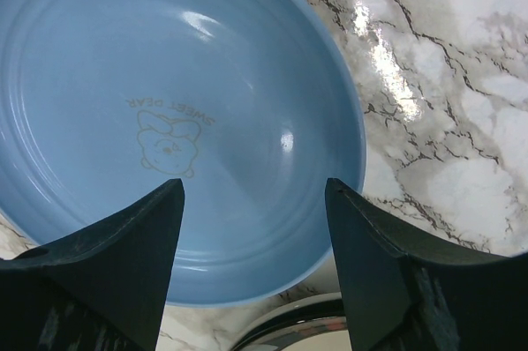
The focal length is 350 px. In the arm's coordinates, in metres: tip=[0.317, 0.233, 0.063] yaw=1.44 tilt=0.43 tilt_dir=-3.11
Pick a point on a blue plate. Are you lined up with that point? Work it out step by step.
Blue plate: at (152, 56)
Going straight down, the gripper lands at: (259, 152)
Offset right in the image ≈ -0.051 m
Offset up in the image ≈ 0.048 m
Image right, in the arm's axes = (cos(yaw), sin(yaw)) = (cos(1.44), sin(1.44)) = (0.130, 0.991)
Image up, in the arm's axes = (-sin(yaw), cos(yaw)) = (-0.991, 0.130)
Move = offset right × image right + offset up × image up = -0.051 × (0.130, 0.991) + 0.048 × (-0.991, 0.130) = (-0.054, -0.044) m
Goal = tip + move = (0.317, 0.233) + (-0.054, -0.044) = (0.263, 0.189) m
Length of the move = √((-0.054)² + (-0.044)²) = 0.070 m
Lined up (within 0.02 m)? 0.070 ≥ 0.02, so no
